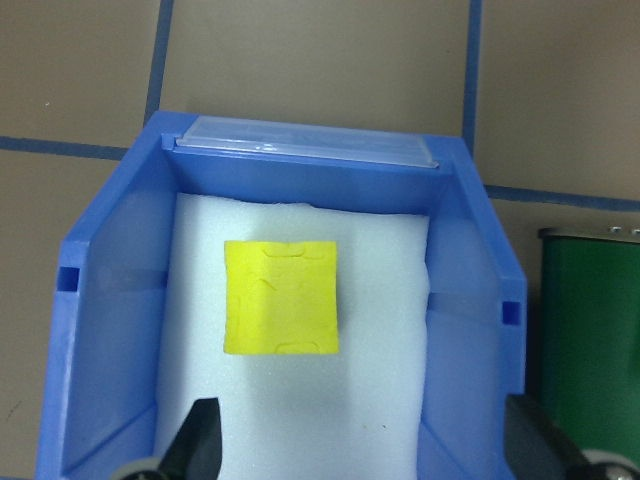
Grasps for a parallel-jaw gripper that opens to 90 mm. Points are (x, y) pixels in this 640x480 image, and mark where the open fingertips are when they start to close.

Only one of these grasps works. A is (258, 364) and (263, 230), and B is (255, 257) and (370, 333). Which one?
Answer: A

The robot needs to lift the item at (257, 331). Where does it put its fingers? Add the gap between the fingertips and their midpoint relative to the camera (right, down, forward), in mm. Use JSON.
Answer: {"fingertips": [[216, 296], [351, 295]], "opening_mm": 79, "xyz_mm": [-23, 33, 272]}

